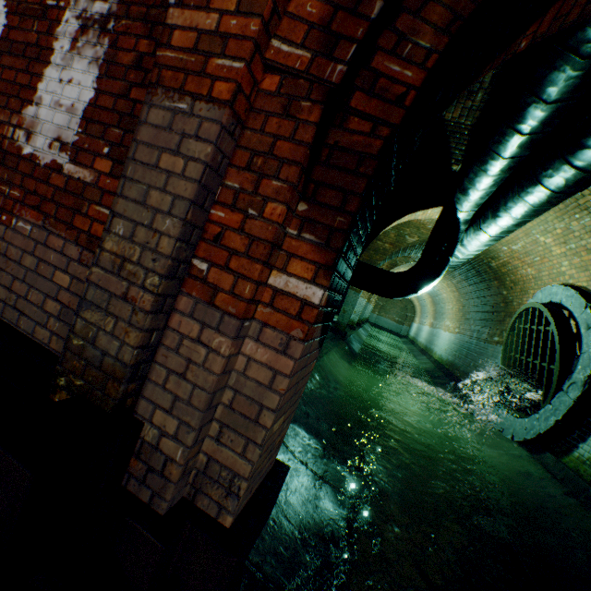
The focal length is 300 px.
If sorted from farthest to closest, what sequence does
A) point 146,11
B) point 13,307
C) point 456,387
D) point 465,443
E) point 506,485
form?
point 456,387, point 465,443, point 506,485, point 13,307, point 146,11

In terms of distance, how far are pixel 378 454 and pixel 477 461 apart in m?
2.24

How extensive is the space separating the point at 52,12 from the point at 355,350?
35.0 feet

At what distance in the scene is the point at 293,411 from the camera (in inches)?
78.1

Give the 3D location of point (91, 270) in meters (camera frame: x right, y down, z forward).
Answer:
(-1.03, -0.13, 1.50)

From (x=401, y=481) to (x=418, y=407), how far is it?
14.2 feet

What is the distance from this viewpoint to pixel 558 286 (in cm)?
612

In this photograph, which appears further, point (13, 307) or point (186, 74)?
point (13, 307)

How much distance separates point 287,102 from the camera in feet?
4.45

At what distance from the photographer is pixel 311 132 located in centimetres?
132

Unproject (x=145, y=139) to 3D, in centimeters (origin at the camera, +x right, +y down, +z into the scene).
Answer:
(-73, -76, 144)

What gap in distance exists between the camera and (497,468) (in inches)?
197

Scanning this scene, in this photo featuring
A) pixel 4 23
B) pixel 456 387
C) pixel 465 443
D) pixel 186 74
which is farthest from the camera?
pixel 456 387

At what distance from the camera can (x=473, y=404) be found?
8.55 metres

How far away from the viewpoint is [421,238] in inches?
380

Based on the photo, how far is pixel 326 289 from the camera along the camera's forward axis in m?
1.42

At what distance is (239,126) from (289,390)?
4.42ft

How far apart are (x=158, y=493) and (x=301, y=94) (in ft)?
6.51

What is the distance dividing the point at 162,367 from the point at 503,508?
473 centimetres

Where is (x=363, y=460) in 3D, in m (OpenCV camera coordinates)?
(0.83, 2.02, 3.63)

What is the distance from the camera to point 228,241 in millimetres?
1396

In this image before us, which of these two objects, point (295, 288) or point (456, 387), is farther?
point (456, 387)

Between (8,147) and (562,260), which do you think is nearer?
(8,147)
